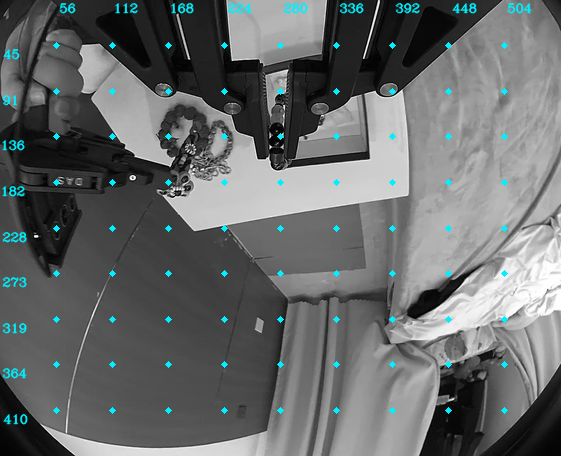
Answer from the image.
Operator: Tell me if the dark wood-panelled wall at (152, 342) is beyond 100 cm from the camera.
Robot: no
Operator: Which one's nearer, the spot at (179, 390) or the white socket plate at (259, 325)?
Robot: the spot at (179, 390)
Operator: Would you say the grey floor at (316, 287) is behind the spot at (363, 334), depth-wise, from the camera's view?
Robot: yes
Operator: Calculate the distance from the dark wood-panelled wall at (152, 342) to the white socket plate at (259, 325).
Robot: 83.4 cm
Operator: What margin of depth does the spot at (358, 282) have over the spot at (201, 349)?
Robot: 64.8 cm
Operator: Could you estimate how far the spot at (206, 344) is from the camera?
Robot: 92.3 cm
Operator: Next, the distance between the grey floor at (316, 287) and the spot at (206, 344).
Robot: 98.2 cm
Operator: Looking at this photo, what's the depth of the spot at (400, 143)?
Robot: 26.3 cm
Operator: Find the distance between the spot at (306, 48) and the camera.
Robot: 18.9 cm
